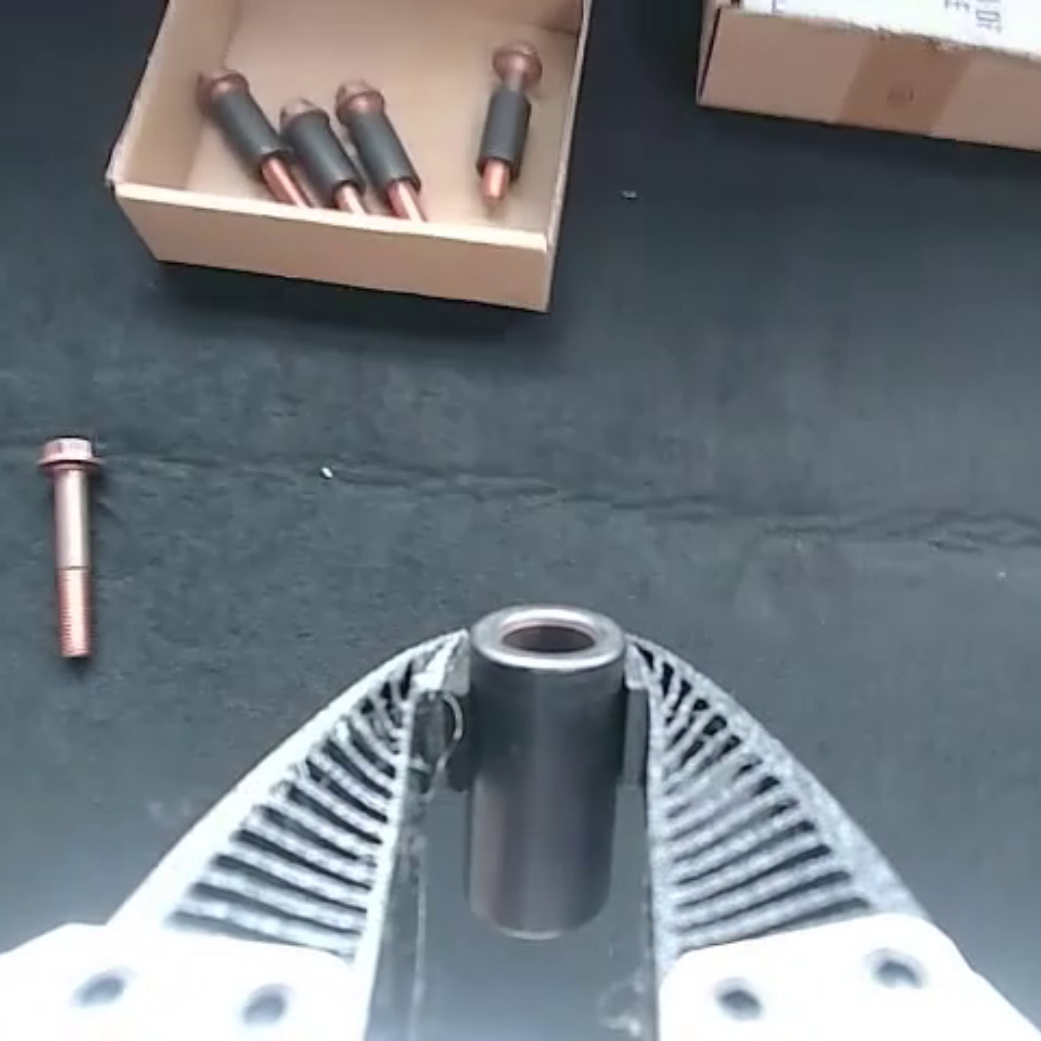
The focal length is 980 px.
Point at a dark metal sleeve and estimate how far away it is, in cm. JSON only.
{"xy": [547, 764], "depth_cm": 11.9}
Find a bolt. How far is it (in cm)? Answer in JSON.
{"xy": [68, 545], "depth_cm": 33.8}
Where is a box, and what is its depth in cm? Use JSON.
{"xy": [317, 237], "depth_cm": 35.7}
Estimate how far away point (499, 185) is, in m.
0.403
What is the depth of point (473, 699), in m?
0.121
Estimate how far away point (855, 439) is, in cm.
38.0
